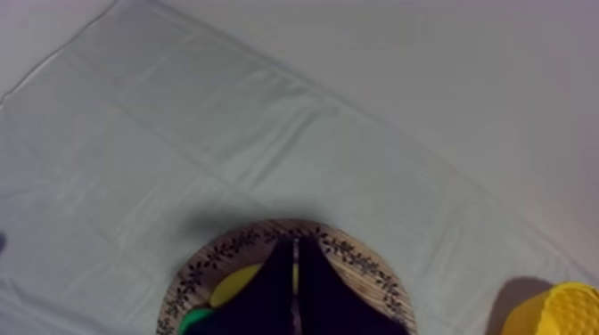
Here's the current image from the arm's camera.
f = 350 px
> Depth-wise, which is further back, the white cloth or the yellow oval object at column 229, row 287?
The white cloth.
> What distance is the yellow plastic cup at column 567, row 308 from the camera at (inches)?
14.4 in.
